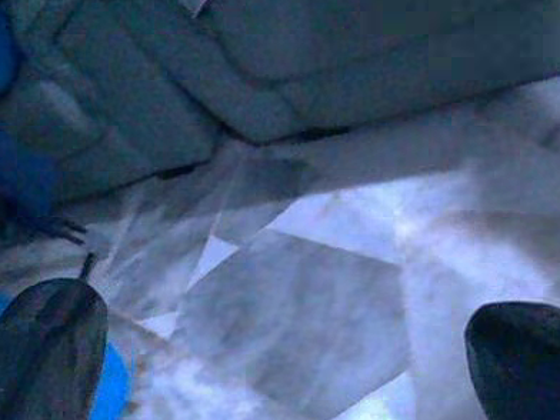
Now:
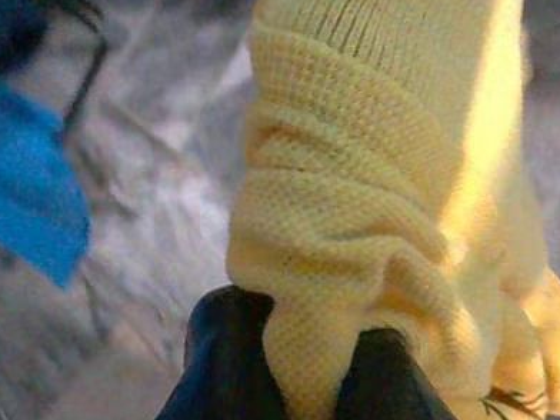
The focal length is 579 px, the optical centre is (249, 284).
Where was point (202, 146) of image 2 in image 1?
[187, 333]
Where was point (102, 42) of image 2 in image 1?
[87, 252]
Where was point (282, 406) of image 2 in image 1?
on the gripper
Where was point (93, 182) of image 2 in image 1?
hidden
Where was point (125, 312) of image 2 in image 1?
out of view
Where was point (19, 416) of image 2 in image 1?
out of view
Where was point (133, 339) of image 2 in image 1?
out of view
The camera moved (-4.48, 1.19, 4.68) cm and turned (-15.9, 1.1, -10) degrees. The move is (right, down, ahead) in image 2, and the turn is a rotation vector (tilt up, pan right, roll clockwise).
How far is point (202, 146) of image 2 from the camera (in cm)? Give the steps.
In image 1: (187, 333)
Lens distortion: small
With the camera's turn undone = (187, 333) rotated by (15.9, -1.1, 10) degrees = (181, 159)
Shift in x = 181 − 202 = -21 px
Pixels from centre = 181 − 249 = -68 px
Depth = (focal length × move right − pixels from centre × move ahead) ÷ shift = (579 × (-4.48) − (-68) × 4.68) ÷ (-21) = (-2593.92 − (-318.24)) ÷ (-21) = -2275.68 ÷ (-21) = 108.4 cm
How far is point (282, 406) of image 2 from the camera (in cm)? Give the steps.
In image 1: it moves with the camera, so can't triangulate
Estimated depth ≈ 6.4 cm
